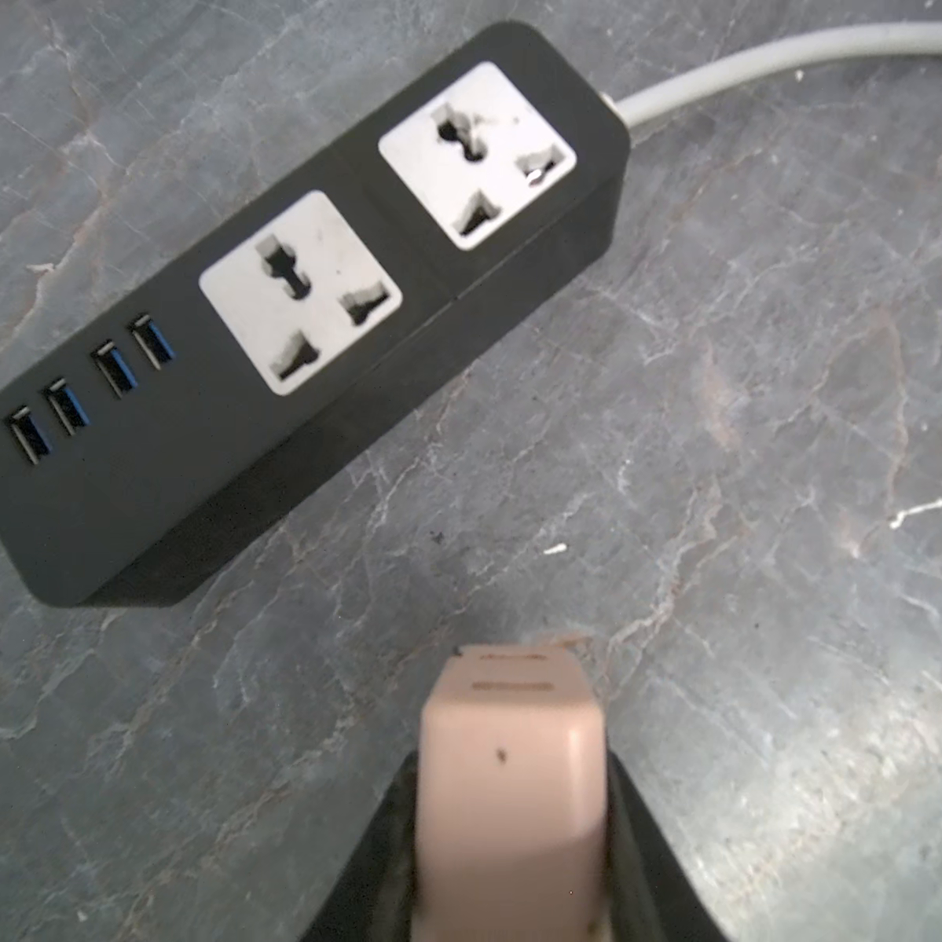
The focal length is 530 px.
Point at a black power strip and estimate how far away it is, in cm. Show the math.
Location: (226, 386)
Edge pixels: (9, 555), (608, 104)
Apparent size = √((608 - 9)² + (555 - 104)²) = 750 px
Actual size ≈ 15.8 cm
Depth = focal length × actual size / apparent size = 530 × 15.8 / 750 = 11.2 cm
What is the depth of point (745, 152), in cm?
15.2
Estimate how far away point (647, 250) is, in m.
0.148
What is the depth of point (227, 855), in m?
0.124
